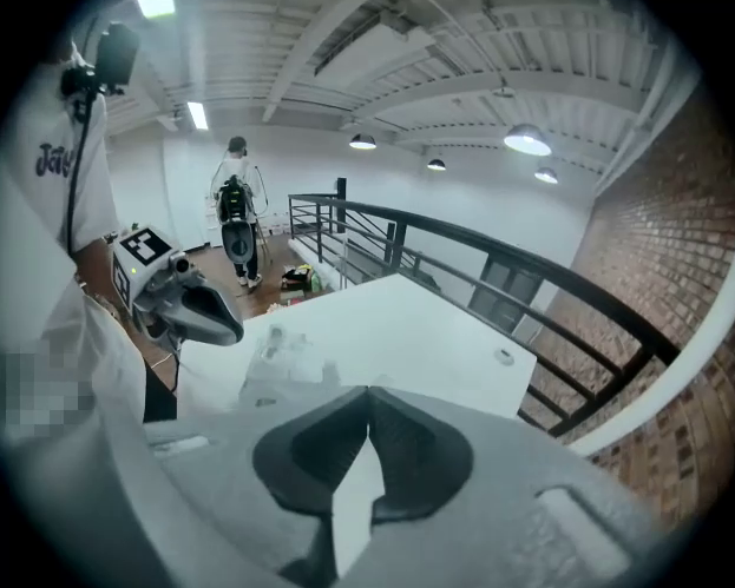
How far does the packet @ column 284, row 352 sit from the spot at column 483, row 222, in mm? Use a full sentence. A straight line from the spot at column 483, row 222 to the packet @ column 284, row 352 would be 6332 mm long.
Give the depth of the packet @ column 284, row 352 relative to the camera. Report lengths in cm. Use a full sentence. From the viewpoint of this photo, the packet @ column 284, row 352 is 31.7 cm away.
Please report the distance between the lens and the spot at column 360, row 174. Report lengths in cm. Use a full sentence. Seen from the camera, the spot at column 360, row 174 lies at a depth of 469.0 cm.
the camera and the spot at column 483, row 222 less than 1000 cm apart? yes
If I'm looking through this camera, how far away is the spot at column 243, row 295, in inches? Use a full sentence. Looking through the camera, the spot at column 243, row 295 is about 75.6 in away.
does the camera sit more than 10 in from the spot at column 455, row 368 yes
